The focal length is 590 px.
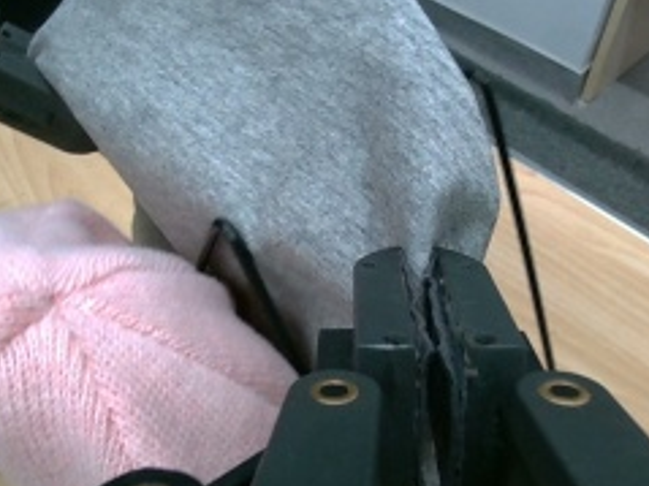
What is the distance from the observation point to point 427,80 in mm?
115

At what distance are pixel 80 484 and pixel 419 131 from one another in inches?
3.40

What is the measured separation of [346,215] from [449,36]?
158.3cm

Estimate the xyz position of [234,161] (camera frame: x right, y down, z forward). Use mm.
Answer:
(-20, -19, 138)

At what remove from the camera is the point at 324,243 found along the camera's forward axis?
121mm

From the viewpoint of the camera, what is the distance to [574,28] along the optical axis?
129.7 centimetres

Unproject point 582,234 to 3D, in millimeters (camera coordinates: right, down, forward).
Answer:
(164, -5, 363)

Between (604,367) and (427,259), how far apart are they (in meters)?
0.24

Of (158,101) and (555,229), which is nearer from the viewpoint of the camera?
(158,101)

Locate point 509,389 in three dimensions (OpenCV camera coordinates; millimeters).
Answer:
(24, 19, 74)

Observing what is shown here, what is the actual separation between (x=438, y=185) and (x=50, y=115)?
132 mm

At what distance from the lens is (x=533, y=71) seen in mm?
1434

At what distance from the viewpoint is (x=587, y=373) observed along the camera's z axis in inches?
11.90

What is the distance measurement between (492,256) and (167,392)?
280 millimetres

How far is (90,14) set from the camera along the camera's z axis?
16.9 centimetres

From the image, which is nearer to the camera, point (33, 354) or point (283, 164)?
point (33, 354)

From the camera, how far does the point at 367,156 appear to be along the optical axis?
0.12 metres

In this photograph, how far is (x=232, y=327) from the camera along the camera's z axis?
4.42 inches

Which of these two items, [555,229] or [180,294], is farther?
[555,229]

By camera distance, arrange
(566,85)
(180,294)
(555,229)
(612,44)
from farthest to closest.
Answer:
(566,85) > (612,44) > (555,229) > (180,294)

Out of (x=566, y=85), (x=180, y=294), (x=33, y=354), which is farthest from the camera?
(x=566, y=85)

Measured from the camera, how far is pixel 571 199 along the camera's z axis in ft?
1.25

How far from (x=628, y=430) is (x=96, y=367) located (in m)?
0.08
